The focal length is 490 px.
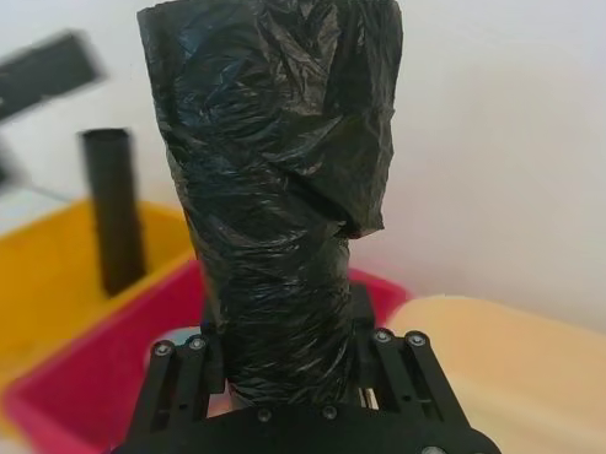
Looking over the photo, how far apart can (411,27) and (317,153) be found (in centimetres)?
29.0

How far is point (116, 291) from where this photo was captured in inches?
17.46

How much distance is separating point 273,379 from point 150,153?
0.443 metres

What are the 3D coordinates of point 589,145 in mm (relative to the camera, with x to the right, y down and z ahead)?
(196, -57, 341)

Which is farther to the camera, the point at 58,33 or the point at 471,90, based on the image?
the point at 58,33

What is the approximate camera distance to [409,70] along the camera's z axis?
0.373 meters

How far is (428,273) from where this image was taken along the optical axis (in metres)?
0.437

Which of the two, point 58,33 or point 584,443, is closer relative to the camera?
point 584,443

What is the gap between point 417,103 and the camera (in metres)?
0.382

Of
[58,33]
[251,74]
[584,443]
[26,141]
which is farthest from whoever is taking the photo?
[26,141]

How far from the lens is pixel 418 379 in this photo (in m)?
0.143

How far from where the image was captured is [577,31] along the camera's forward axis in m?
0.314

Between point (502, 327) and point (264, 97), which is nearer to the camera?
point (264, 97)

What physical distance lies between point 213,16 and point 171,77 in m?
0.018

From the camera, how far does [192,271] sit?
1.308 feet

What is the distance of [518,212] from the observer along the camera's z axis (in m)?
0.383

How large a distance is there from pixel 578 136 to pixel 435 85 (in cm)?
10.4

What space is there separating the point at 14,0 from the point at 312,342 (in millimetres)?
614

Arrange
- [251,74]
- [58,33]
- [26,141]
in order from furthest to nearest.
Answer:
[26,141], [58,33], [251,74]

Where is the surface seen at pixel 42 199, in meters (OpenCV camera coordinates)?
(-0.359, -0.038, 0.640)

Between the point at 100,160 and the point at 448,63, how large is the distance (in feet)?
0.926

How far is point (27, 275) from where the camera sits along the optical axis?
0.449 metres

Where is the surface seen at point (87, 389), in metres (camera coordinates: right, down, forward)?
(-0.146, 0.111, 0.323)
